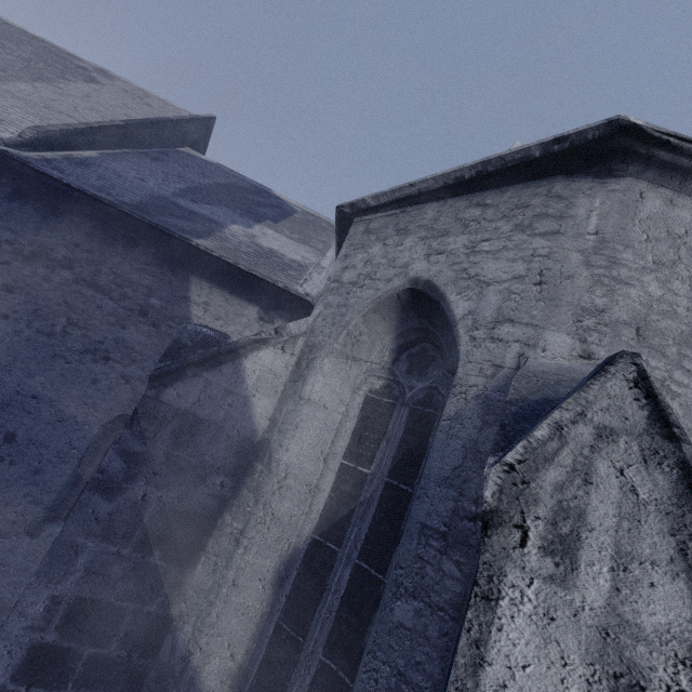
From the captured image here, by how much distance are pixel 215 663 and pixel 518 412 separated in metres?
2.97

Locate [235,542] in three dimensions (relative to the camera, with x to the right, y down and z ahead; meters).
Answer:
(-0.93, 1.65, 2.91)

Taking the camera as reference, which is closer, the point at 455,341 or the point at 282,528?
the point at 455,341

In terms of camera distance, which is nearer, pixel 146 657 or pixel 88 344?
pixel 146 657

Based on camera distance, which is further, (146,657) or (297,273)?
(297,273)

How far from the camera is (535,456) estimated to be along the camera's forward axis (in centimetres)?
99

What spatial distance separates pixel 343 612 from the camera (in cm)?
258

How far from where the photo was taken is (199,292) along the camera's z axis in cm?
669

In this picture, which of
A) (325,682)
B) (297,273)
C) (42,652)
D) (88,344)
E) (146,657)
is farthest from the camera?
(297,273)

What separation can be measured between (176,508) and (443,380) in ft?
8.56

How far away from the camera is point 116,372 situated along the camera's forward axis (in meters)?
6.07

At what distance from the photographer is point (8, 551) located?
17.0 feet

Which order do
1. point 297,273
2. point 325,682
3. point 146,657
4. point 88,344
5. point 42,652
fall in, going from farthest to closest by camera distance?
point 297,273, point 88,344, point 146,657, point 42,652, point 325,682

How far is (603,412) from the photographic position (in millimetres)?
992

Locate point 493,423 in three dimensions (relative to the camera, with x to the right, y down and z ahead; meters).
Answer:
(0.91, 0.48, 2.14)

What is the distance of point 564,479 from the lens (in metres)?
0.97

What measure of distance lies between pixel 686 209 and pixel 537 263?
116 cm

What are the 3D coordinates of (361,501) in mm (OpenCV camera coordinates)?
(133, 1316, 2936)

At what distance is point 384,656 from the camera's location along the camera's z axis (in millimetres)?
1866

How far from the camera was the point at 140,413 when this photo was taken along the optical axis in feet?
9.90

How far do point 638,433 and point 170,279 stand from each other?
23.7 feet

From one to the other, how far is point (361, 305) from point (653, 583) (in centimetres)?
280

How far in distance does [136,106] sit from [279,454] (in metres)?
12.3
